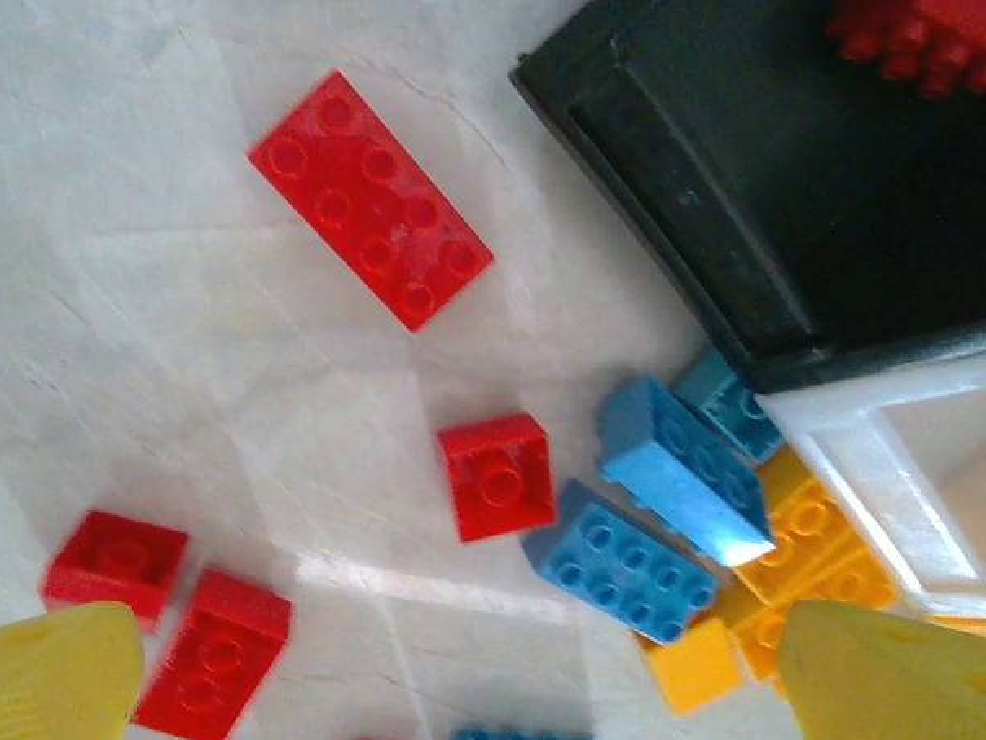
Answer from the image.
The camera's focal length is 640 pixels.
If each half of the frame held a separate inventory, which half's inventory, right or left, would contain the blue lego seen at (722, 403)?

Right.

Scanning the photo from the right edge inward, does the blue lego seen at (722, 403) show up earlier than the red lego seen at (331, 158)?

Yes.

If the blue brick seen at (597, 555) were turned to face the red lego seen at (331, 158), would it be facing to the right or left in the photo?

Left.

